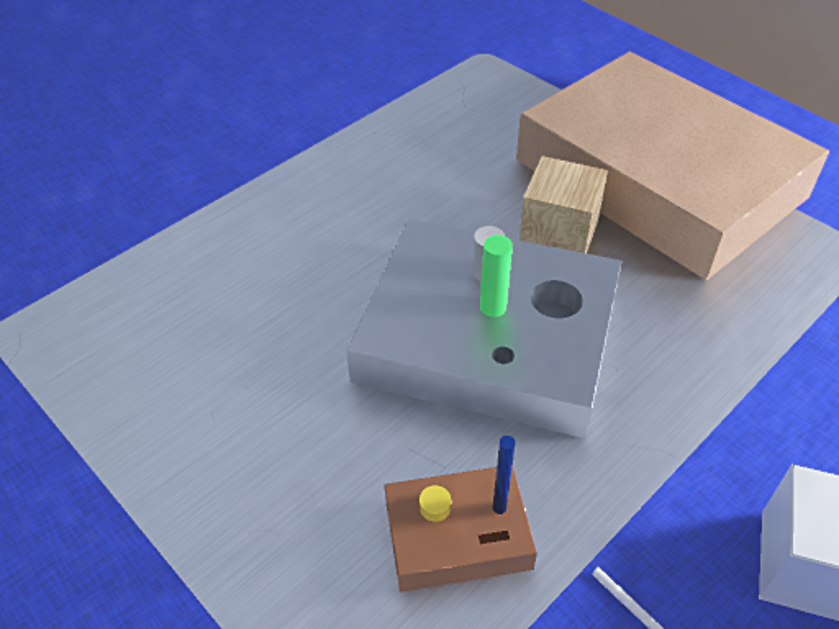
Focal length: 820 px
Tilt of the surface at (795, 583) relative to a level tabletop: 90°
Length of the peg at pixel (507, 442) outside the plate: 6cm
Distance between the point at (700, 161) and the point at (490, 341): 19cm
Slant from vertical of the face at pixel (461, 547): 90°
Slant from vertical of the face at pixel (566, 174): 90°
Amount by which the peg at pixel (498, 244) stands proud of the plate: 5cm
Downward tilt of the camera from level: 48°
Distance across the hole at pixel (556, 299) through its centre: 3cm
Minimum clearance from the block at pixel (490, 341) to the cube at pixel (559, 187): 2cm
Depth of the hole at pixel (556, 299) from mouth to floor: 2cm
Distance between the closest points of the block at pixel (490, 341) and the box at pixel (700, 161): 5cm
